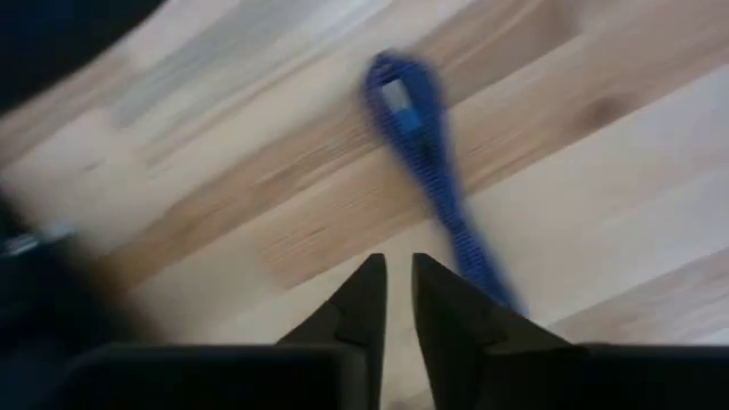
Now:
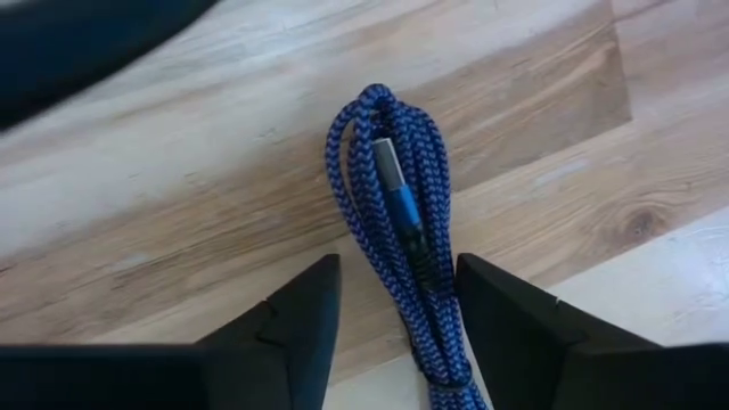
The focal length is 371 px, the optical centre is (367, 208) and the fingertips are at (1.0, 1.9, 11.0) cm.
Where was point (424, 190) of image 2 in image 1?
[421, 108]
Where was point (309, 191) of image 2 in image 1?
[355, 122]
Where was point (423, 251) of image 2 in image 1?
[423, 145]
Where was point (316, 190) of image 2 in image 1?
[359, 120]
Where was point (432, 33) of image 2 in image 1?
[414, 10]
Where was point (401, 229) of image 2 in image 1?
[408, 134]
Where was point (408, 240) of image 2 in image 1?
[413, 140]
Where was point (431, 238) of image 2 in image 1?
[429, 135]
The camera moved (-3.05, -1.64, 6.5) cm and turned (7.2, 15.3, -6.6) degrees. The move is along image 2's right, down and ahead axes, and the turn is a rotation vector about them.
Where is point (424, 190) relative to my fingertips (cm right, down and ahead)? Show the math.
In image 1: (421, 108)
Lens distortion: small
With the camera's turn undone = (421, 108) rotated by (-7.2, -15.3, 6.6) degrees = (329, 158)
Disparity in x = 329 - 424 = -95 px
Pixels from centre = 329 - 367 = -38 px
Depth = (focal length * move right - pixels from centre * move ahead) / disparity = (371 * (-3.05) - (-38) * 6.5) / (-95) = (-1131.55 - (-247)) / (-95) = -884.55 / (-95) = 9.3 cm
Right of the camera = (x - centre x) * depth / focal length = (424 - 367) * 9.3 / 371 = 1.4 cm
Down from the camera = (y - centre y) * depth / focal length = (190 - 208) * 9.3 / 371 = -0.5 cm
Offset = (right, down, depth) - fingertips = (1.4, -0.5, 9.3) - (1.0, 1.9, 11.0) = (0.4, -2.4, -1.7) cm
Between the fingers? no
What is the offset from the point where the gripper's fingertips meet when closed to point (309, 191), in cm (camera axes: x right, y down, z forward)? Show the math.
In image 1: (355, 122)
Lens distortion: small
With the camera's turn undone = (355, 122) rotated by (-7.2, -15.3, 6.6) degrees = (262, 161)
Disparity in x = 262 - 309 = -47 px
Pixels from centre = 262 - 367 = -105 px
Depth = (focal length * move right - pixels from centre * move ahead) / disparity = (371 * (-3.05) - (-105) * 6.5) / (-47) = (-1131.55 - (-682.5)) / (-47) = -449.05 / (-47) = 9.6 cm
Right of the camera = (x - centre x) * depth / focal length = (309 - 367) * 9.6 / 371 = -1.5 cm
Down from the camera = (y - centre y) * depth / focal length = (191 - 208) * 9.6 / 371 = -0.4 cm
Offset = (right, down, depth) - fingertips = (-1.5, -0.4, 9.6) - (1.0, 1.9, 11.0) = (-2.5, -2.3, -1.4) cm
Between the fingers? no
